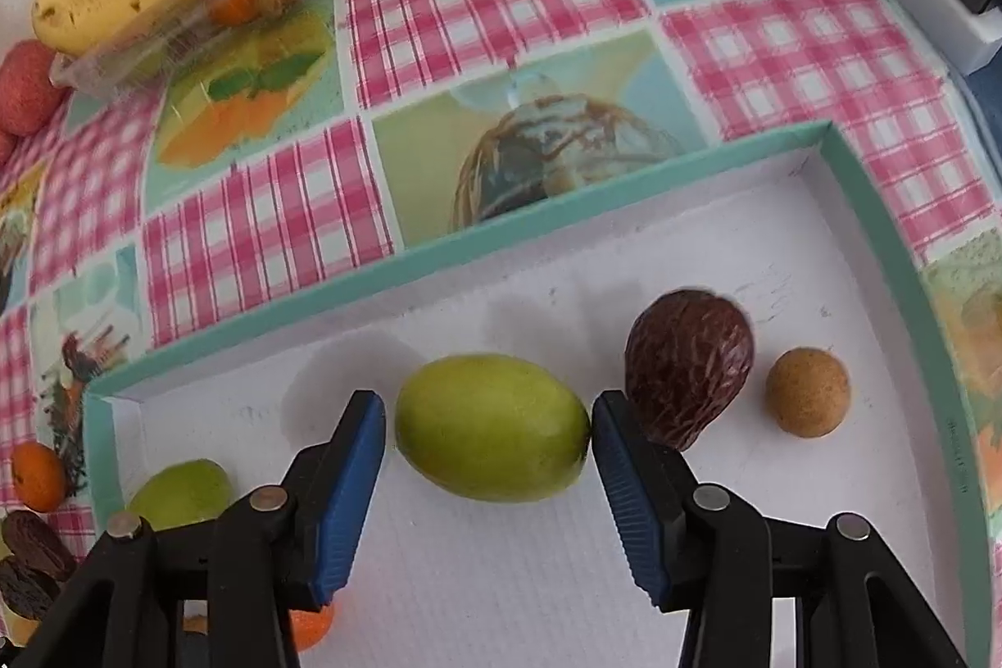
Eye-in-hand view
Operator: Work out how far the dark wrinkled fruit near (689, 356) is from the camera's viewpoint. Use a full sentence.
Robot: The distance from the camera to the dark wrinkled fruit near (689, 356) comes out to 4.5 inches.
Operator: Compute the depth of the small tan round fruit near (807, 389) in camera coordinates. Use a full sentence.
Robot: As far as I can tell, the small tan round fruit near (807, 389) is 4.4 inches from the camera.
Operator: For the log: distance between the dark wrinkled fruit near (689, 356) and the small tan round fruit near (807, 389)? Use a full sentence.
Robot: A string stretched from the dark wrinkled fruit near (689, 356) to the small tan round fruit near (807, 389) would measure 1.5 inches.
Operator: Jaw opening for the green fruit near (488, 426)? Tell me briefly.
Robot: The green fruit near (488, 426) has a width of 1.8 inches.
